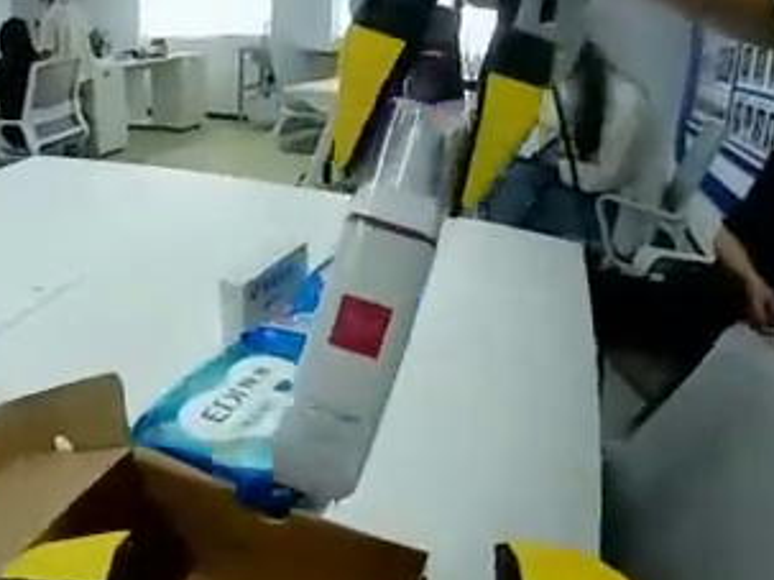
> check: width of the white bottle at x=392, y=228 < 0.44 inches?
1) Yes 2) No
2)
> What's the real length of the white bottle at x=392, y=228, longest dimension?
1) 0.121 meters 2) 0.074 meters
1)
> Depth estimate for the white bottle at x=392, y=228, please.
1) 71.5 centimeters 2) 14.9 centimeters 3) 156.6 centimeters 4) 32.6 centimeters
2)
